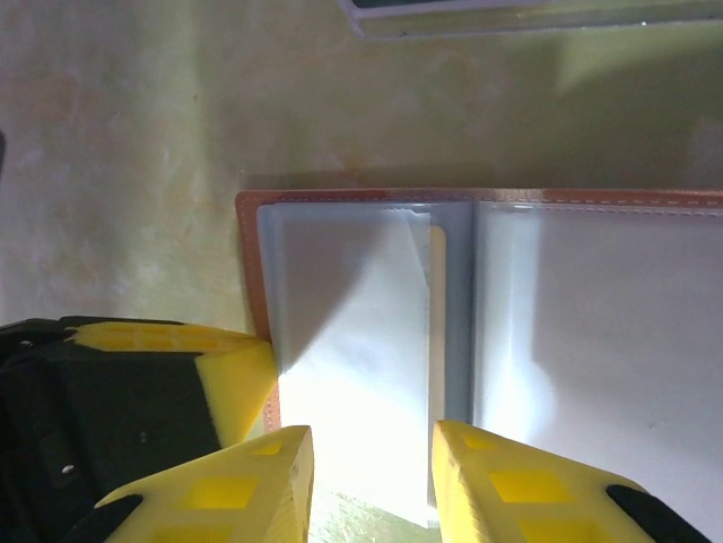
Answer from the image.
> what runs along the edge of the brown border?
a line of stitching
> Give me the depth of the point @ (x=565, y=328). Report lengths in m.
0.103
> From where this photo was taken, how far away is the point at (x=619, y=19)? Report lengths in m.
0.095
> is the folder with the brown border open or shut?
lying open
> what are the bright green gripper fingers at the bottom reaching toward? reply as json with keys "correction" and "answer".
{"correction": "the gripper fingers are yellow, not green", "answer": "the white sheet in the clear sleeve"}
